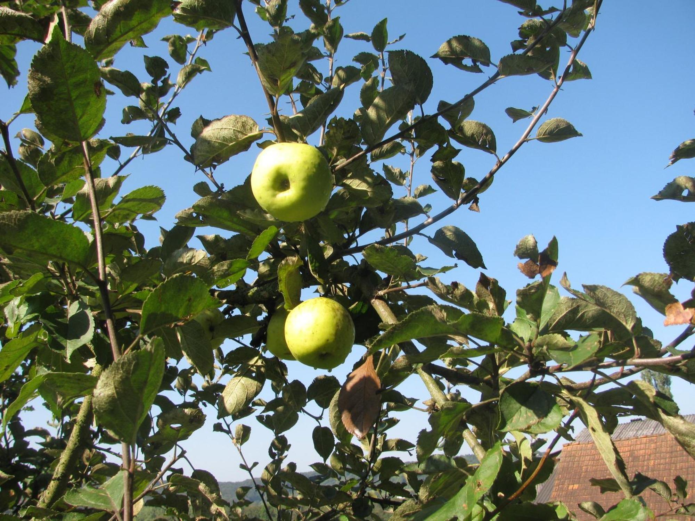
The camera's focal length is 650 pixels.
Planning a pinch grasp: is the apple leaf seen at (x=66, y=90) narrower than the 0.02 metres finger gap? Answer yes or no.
no
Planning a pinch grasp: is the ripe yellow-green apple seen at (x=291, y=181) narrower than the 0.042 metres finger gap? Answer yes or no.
no
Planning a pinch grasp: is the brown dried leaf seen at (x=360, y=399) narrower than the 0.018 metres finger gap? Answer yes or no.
no
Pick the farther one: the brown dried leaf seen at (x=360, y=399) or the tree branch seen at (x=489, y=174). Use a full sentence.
Depth comparison of the brown dried leaf seen at (x=360, y=399) and the tree branch seen at (x=489, y=174): the farther is the tree branch.
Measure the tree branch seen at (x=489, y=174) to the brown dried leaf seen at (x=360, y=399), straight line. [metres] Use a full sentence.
The straight-line distance between the tree branch seen at (x=489, y=174) and the brown dried leaf seen at (x=360, y=399) is 0.272 metres.
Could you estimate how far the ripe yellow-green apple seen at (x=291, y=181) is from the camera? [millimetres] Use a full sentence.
Relative to the camera, the ripe yellow-green apple seen at (x=291, y=181) sits at a depth of 574 millimetres.
